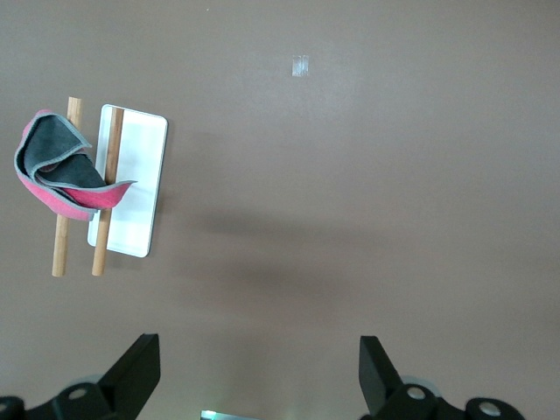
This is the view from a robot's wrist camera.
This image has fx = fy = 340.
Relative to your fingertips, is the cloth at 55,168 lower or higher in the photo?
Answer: Higher
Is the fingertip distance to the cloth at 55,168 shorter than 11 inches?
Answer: Nope
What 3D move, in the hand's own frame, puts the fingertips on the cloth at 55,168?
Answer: 10.4 inches to the left / 3.8 inches up / 9.8 inches forward
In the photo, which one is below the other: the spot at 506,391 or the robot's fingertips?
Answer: The spot at 506,391
